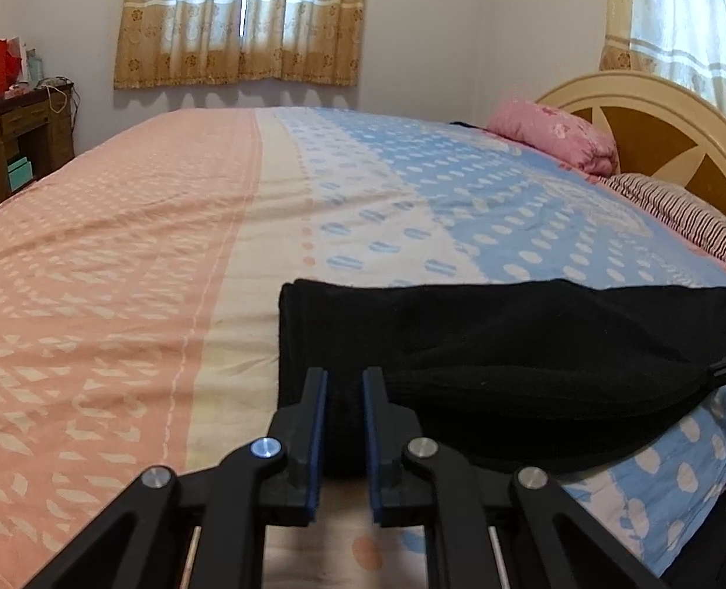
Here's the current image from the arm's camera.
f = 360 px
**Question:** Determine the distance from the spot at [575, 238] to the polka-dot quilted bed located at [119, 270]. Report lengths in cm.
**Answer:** 55.7 cm

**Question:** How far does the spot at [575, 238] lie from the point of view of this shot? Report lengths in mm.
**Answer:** 464 mm

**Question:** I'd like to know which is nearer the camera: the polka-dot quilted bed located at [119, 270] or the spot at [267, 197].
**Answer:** The polka-dot quilted bed located at [119, 270]

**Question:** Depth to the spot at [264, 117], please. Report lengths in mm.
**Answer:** 980 mm

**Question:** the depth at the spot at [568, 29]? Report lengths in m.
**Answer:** 1.297 m

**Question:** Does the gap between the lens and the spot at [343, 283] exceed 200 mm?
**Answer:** Yep

